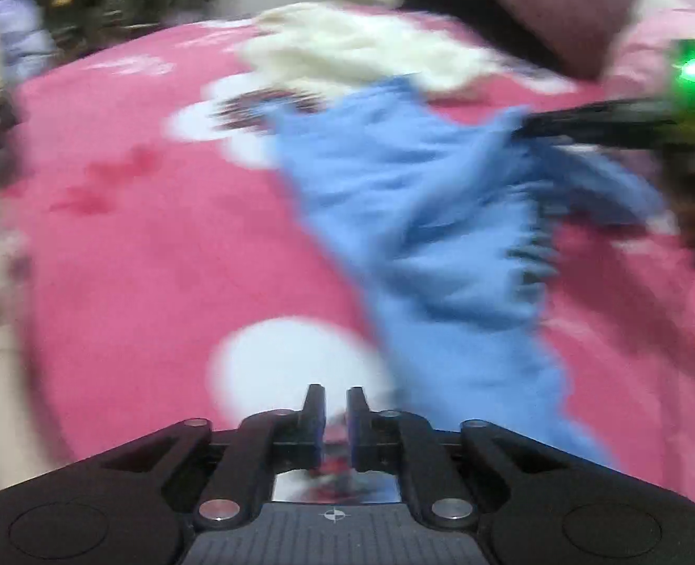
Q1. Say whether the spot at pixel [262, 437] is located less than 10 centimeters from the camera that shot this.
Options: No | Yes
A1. Yes

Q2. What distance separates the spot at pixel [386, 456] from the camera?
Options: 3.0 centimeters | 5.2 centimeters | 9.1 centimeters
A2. 9.1 centimeters

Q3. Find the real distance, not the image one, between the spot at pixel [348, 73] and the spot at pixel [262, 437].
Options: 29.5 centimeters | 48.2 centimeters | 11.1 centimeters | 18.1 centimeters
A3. 48.2 centimeters

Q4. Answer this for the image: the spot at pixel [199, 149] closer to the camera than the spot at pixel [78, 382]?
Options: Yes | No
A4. No

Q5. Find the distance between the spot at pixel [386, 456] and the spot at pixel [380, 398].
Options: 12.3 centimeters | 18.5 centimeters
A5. 12.3 centimeters

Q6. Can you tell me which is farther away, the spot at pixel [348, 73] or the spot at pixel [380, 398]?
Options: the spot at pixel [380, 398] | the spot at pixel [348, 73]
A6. the spot at pixel [348, 73]

